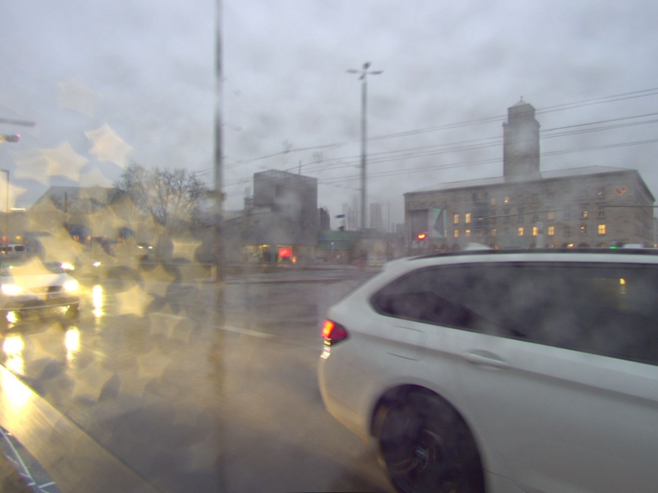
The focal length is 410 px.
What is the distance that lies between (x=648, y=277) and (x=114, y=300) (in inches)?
561

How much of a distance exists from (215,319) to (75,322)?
9.99 m

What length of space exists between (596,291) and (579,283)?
0.09 meters

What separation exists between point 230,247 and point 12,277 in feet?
187

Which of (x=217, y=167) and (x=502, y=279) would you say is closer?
(x=502, y=279)

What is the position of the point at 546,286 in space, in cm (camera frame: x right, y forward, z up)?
(117, 218, -21)

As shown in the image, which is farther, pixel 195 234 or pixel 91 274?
pixel 195 234

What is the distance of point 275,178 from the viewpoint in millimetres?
60882

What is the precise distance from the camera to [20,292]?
10.6m

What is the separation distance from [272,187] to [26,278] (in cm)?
5043

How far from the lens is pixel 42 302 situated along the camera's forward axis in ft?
35.9

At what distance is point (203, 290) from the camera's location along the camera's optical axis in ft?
52.3

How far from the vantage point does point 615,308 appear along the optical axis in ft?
8.97

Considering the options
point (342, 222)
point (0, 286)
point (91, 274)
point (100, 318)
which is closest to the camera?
point (100, 318)

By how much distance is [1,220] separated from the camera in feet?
138

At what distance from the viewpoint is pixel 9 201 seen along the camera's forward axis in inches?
1481

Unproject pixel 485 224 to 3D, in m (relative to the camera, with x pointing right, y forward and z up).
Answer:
(16.01, 41.70, 2.25)

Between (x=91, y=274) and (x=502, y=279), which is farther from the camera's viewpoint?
(x=91, y=274)

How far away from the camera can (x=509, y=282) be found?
2288 mm

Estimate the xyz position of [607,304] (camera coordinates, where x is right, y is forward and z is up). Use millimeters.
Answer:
(1918, 2779, -387)

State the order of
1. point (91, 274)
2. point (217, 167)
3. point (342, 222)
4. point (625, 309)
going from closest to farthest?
1. point (625, 309)
2. point (217, 167)
3. point (91, 274)
4. point (342, 222)

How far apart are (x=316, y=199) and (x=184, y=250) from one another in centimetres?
2792

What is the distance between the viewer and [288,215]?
206 feet
